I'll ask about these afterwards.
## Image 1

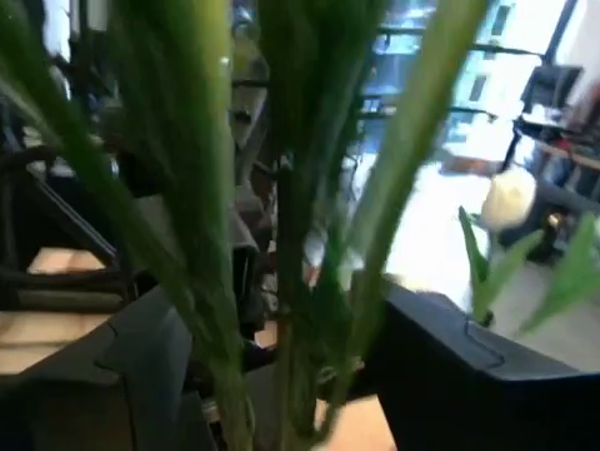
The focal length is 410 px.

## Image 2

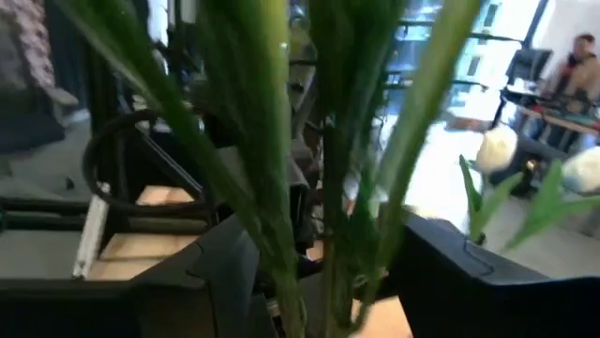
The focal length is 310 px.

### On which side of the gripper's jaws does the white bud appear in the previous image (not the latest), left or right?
right

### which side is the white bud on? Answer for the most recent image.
right

